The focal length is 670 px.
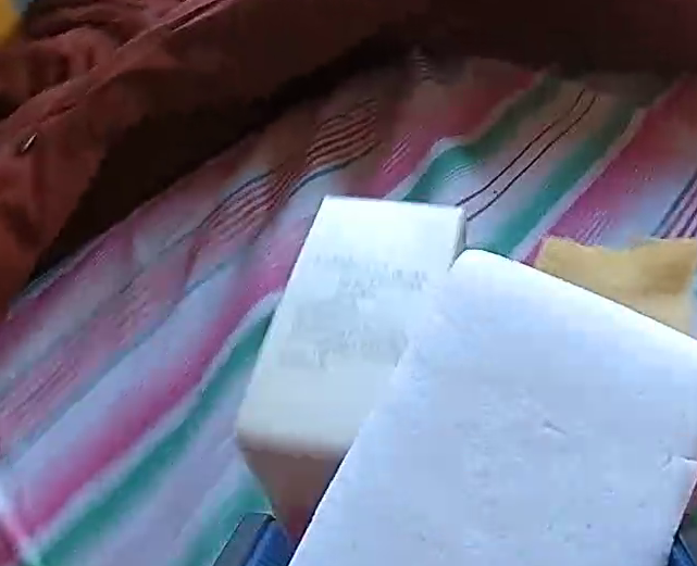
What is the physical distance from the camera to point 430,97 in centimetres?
33.8

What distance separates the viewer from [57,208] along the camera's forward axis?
0.285m

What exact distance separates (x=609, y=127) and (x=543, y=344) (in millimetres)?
248

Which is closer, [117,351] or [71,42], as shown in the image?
[117,351]

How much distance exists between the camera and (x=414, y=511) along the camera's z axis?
0.333 ft

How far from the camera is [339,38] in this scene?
12.86 inches

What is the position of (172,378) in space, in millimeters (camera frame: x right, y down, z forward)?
(-68, 35, 250)

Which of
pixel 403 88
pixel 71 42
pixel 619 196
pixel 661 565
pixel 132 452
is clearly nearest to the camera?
pixel 661 565

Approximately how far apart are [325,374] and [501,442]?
8.3 centimetres

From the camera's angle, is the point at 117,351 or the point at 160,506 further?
the point at 117,351

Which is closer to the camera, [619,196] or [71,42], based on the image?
[619,196]

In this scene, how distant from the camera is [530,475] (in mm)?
102

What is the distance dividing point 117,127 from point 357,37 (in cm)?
12.9

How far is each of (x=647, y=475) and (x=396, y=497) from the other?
4.2 centimetres

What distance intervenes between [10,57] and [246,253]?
0.779 ft

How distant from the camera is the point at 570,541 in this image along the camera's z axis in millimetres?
96

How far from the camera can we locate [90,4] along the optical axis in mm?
609

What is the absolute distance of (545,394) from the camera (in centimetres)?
10.9

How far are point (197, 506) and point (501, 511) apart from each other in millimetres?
140

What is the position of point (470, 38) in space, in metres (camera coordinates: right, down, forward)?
(0.065, -0.140, 0.360)

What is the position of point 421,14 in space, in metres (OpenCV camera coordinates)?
(0.035, -0.148, 0.346)

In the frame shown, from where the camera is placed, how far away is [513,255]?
271 mm

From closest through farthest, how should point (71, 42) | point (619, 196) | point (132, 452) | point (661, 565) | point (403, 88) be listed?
point (661, 565) → point (132, 452) → point (619, 196) → point (403, 88) → point (71, 42)
